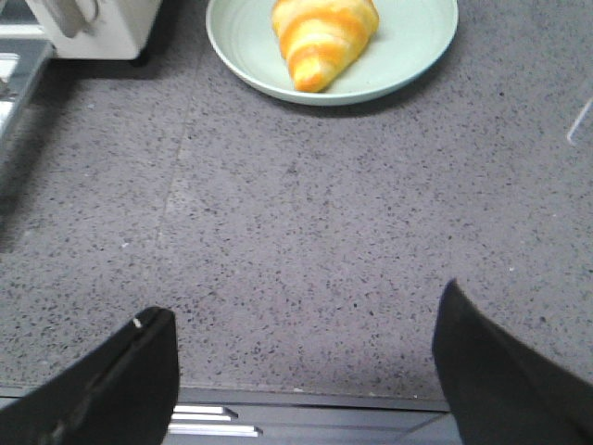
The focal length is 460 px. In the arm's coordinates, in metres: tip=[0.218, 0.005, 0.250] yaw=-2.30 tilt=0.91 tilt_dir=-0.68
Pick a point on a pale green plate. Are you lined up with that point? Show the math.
Pale green plate: at (417, 28)
Going straight down, the gripper lands at: (325, 417)
Offset right in the image: about 0.089 m
Offset up in the image: about 0.287 m
Image right, in the arm's axes = (cos(yaw), sin(yaw)) = (cos(-2.30), sin(-2.30)) = (-0.666, -0.746)
Image up, in the arm's axes = (-sin(yaw), cos(yaw)) = (0.746, -0.666)
Move = offset right * image right + offset up * image up = 0.089 * (-0.666, -0.746) + 0.287 * (0.746, -0.666) = (0.155, -0.258) m
Target = tip + move = (0.218, 0.005) + (0.155, -0.258) = (0.373, -0.253) m
Length of the move = sqrt(0.155^2 + (-0.258)^2) = 0.301 m
Lined up (within 0.02 m)? 0.301 >= 0.02, so no
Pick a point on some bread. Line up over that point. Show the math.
Bread: at (324, 34)
Going straight down, the gripper lands at: (325, 417)
Offset right in the image: about 0.013 m
Offset up in the image: about 0.248 m
Image right, in the arm's axes = (cos(yaw), sin(yaw)) = (cos(-2.30), sin(-2.30)) = (-0.666, -0.746)
Image up, in the arm's axes = (-sin(yaw), cos(yaw)) = (0.746, -0.666)
Move = offset right * image right + offset up * image up = 0.013 * (-0.666, -0.746) + 0.248 * (0.746, -0.666) = (0.176, -0.175) m
Target = tip + move = (0.218, 0.005) + (0.176, -0.175) = (0.394, -0.170) m
Length of the move = sqrt(0.176^2 + (-0.175)^2) = 0.248 m
Lined up before the move (within 0.02 m)? 0.248 >= 0.02, so no
